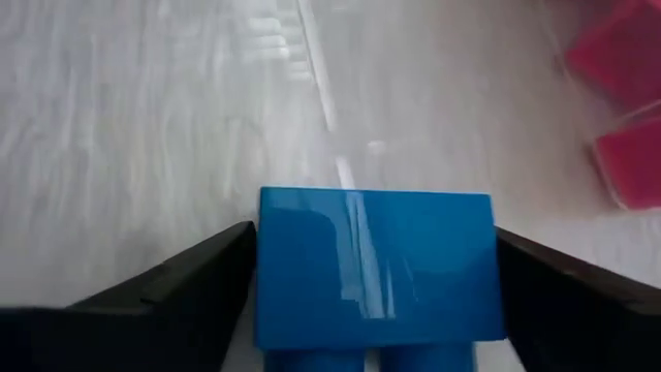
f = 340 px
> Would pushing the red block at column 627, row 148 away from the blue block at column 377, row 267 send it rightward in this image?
yes
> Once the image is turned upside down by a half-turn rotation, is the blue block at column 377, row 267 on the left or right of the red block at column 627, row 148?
right
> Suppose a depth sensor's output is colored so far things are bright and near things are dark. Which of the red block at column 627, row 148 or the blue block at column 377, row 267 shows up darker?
the blue block
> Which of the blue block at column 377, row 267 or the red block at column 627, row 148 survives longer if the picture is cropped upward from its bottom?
the red block
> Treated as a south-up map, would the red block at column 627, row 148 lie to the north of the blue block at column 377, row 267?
no
